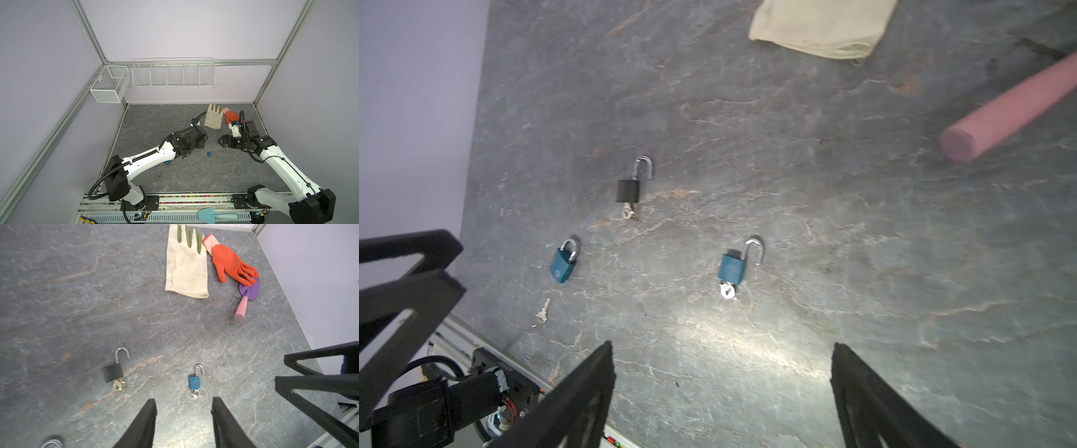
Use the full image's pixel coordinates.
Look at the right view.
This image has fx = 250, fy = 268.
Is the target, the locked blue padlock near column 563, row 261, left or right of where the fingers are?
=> Left
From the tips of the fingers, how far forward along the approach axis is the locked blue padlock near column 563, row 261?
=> 9.7 in
